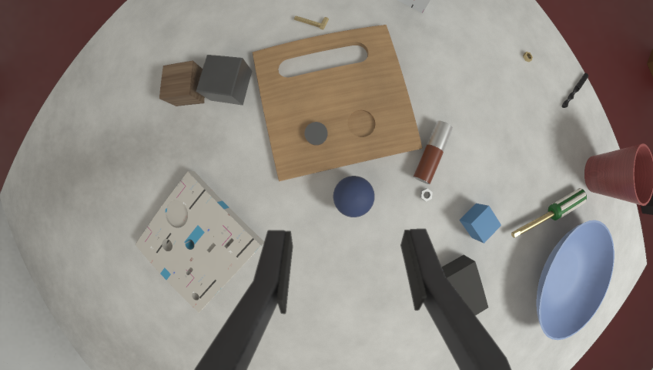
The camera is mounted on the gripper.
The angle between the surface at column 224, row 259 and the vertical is 90°.
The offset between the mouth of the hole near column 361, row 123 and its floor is 0.4 centimeters.
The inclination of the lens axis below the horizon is 88°.
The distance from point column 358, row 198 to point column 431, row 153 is 9.7 centimeters.
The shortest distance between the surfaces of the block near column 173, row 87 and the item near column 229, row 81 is 0.9 centimeters.
